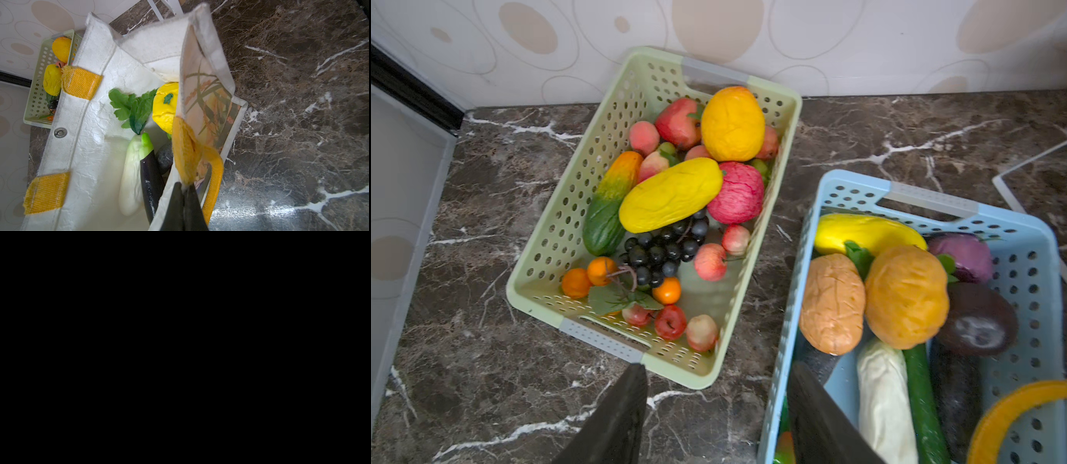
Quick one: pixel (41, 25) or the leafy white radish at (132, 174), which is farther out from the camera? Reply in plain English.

Pixel (41, 25) is further.

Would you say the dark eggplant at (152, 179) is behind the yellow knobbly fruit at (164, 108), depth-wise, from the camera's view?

Yes.

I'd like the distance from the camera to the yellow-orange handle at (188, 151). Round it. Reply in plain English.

Depth: 9 cm.

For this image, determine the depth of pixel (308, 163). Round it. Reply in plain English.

Looks like 22 cm.

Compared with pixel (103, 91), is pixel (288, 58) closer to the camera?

No.

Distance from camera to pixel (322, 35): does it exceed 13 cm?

Yes.

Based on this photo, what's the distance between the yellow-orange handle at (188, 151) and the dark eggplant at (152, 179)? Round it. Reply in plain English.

Just about 14 cm.

